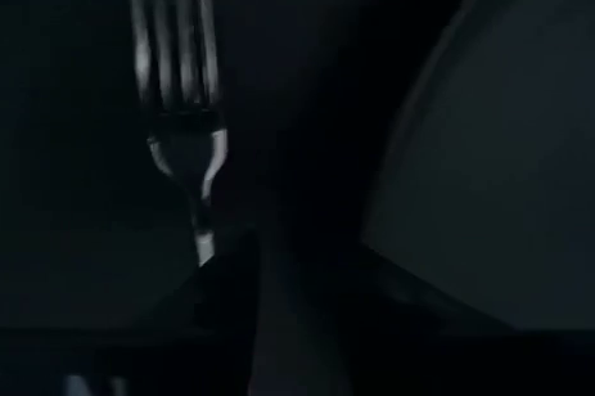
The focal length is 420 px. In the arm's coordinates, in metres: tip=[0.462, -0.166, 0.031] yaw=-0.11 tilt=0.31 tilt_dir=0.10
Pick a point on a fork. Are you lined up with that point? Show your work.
Fork: pixel (180, 108)
Spot straight below the gripper: (277, 228)
Gap right in the picture ≈ -0.026 m
Gap up in the picture ≈ 0.036 m
Picture right, in the arm's axes = (cos(yaw), sin(yaw)) = (cos(-0.11), sin(-0.11)) = (0.994, -0.110)
Picture up, in the arm's axes = (-sin(yaw), cos(yaw)) = (0.110, 0.994)
Move = gap right * picture right + gap up * picture up = -0.026 * (0.994, -0.110) + 0.036 * (0.110, 0.994) = (-0.022, 0.039) m
Goal = tip + move = (0.462, -0.166) + (-0.022, 0.039) = (0.440, -0.127) m
Distance to move = sqrt((-0.022)^2 + 0.039^2) = 0.045 m
Lined up (within 0.02 m)? 0.045 >= 0.02, so no
